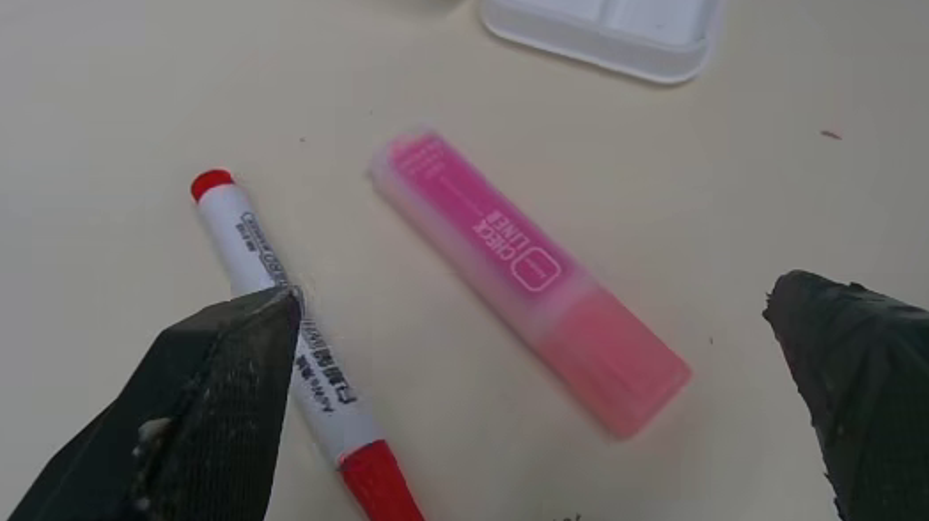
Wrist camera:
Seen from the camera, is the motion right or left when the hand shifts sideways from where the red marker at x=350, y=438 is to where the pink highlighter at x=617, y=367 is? right
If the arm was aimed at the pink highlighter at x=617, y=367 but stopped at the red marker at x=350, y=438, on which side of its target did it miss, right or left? left
